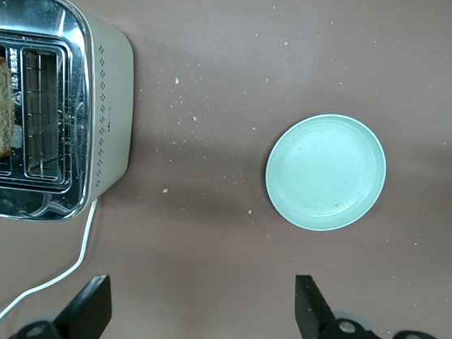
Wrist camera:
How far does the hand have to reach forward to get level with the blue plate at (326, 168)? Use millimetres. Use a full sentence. Looking down the gripper's axis, the fingertips are behind the blue plate at (326, 168) by 367 mm.
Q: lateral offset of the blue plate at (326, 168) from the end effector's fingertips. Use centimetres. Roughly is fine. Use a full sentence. The TCP must translate sideways to align with the blue plate at (326, 168), by 18 cm right.
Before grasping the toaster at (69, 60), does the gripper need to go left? Yes
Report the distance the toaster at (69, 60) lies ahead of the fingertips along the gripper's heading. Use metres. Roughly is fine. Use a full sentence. Counting only the direction the gripper points, the toaster at (69, 60) is ahead of the jaw tips by 0.17 m.
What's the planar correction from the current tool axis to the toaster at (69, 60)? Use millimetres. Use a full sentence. It's 147 mm left and 153 mm up in the gripper's frame.
